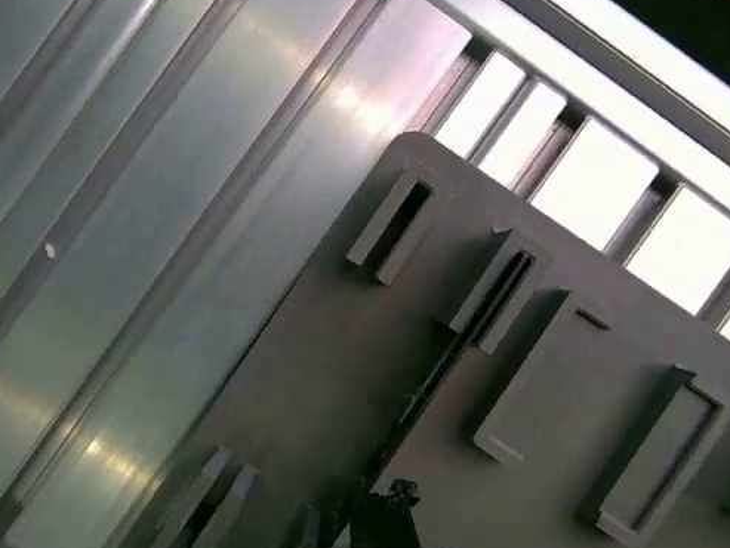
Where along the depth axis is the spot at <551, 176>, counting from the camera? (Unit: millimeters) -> 202
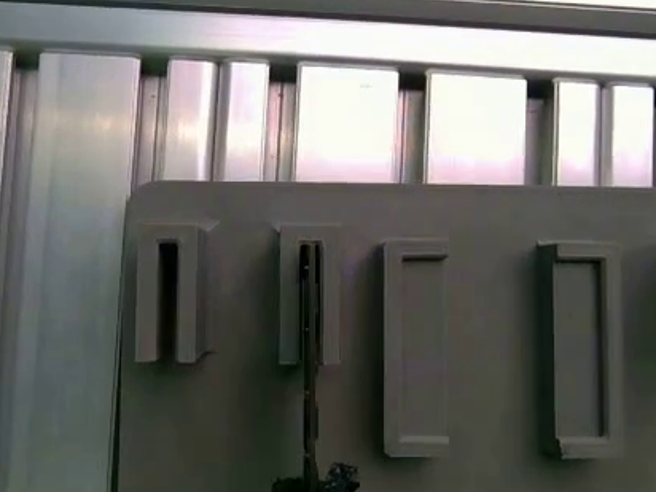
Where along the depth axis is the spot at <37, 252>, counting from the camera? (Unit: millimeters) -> 180
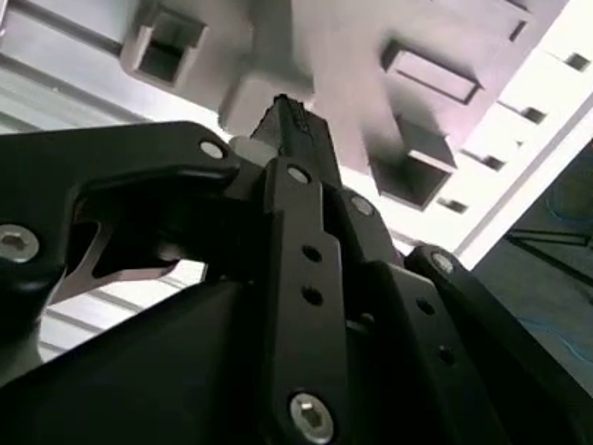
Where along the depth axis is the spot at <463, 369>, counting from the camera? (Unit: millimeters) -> 89
